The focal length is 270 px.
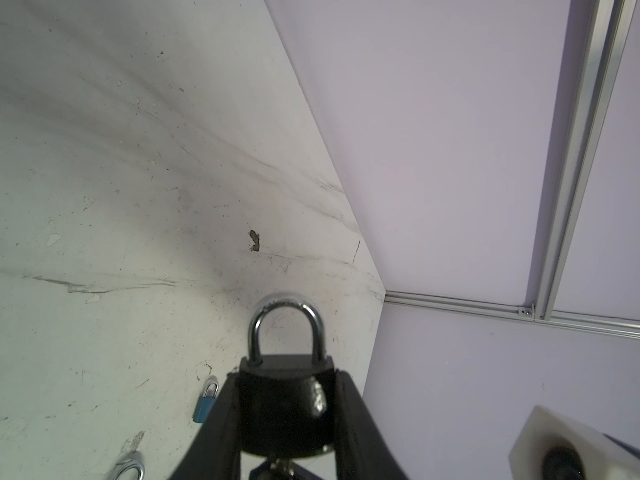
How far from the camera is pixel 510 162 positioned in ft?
1.66

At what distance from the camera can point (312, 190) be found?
0.52 m

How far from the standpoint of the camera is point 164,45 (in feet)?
0.88

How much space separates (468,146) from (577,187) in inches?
6.55

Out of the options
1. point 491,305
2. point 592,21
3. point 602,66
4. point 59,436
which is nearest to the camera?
point 59,436

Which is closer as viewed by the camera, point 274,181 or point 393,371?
point 274,181

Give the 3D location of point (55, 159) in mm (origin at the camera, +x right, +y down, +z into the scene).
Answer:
(-210, -60, 191)

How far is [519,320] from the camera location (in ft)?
2.60

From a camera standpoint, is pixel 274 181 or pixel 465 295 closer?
pixel 274 181

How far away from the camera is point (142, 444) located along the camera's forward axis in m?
0.25

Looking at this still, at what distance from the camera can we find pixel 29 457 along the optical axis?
18.0cm

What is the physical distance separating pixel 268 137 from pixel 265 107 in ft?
0.14

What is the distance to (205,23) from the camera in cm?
31.1

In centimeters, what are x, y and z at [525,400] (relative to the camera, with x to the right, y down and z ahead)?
(47.3, 35.0, 69.6)

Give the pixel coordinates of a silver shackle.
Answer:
[283,322]

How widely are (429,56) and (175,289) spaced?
1.521ft

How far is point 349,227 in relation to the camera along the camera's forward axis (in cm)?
67.0
